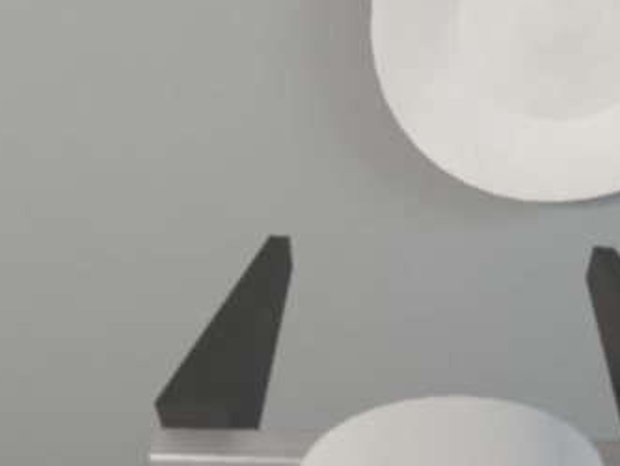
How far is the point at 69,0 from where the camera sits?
0.302 metres

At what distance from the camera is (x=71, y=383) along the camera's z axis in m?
0.483

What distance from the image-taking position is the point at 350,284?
39.7 cm

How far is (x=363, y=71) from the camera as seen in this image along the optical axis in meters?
0.304
